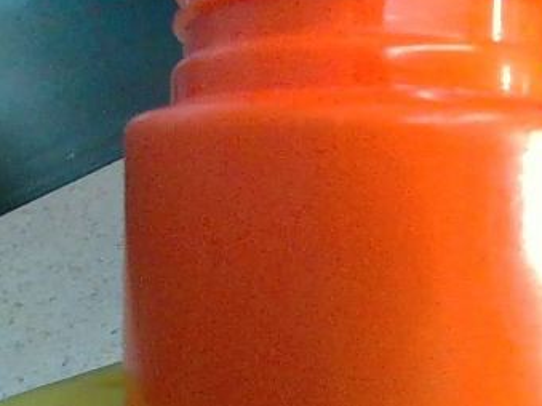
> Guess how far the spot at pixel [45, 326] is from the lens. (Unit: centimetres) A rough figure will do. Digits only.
37
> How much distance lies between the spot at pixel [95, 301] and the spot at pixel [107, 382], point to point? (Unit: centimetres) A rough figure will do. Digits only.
32
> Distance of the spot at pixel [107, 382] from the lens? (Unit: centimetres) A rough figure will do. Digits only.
8
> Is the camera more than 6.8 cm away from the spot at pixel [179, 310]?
Nope.
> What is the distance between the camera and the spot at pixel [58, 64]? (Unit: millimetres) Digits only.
496
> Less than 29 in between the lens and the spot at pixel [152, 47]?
Yep.
